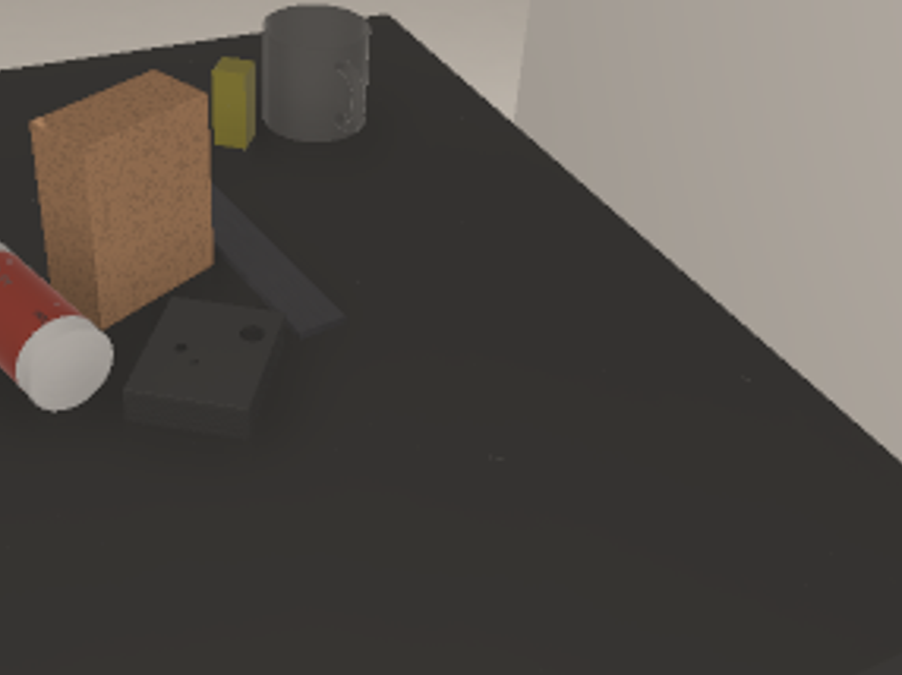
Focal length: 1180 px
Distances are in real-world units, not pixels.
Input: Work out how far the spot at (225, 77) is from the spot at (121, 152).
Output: roughly 22 cm
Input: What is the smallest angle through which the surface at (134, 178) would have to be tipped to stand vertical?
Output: roughly 0 deg
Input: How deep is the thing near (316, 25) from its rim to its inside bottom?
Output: roughly 7 cm
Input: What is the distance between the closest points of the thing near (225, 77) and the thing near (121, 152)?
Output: roughly 13 cm
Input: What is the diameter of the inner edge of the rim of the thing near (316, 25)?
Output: roughly 8 cm
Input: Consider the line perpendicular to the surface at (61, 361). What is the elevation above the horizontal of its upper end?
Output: roughly 1 deg
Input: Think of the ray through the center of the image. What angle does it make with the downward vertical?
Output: roughly 51 deg
